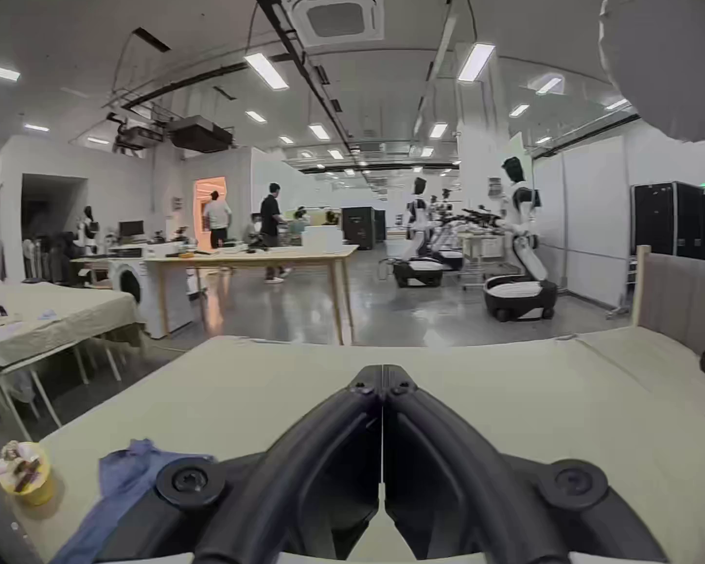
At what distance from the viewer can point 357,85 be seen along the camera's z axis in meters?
6.347

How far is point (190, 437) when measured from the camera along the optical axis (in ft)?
1.834

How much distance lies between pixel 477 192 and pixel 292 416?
580.0 centimetres

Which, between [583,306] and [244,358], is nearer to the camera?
[244,358]

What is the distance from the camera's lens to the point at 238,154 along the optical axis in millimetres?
6255

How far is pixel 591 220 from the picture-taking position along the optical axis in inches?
85.43

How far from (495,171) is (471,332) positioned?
443.5 centimetres

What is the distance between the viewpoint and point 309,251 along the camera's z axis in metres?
2.004

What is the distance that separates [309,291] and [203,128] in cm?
469.1

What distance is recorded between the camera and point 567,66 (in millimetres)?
3841

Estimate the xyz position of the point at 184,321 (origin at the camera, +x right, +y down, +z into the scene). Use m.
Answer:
(-1.730, 0.442, 2.528)

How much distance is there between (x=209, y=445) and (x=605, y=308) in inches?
131.61

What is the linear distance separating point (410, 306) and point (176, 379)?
260.8cm

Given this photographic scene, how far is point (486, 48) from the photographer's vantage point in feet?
8.251

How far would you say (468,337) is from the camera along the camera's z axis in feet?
6.967

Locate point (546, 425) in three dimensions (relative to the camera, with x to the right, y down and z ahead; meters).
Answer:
(0.462, 0.377, 0.515)

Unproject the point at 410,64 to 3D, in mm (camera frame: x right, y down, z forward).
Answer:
(1297, -5230, 5144)

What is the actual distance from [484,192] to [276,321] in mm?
4864

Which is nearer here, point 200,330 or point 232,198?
point 200,330

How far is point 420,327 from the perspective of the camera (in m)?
2.477

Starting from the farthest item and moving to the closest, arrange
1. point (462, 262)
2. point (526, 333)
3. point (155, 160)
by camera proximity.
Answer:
1. point (155, 160)
2. point (462, 262)
3. point (526, 333)

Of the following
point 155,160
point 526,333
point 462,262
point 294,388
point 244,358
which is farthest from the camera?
point 155,160
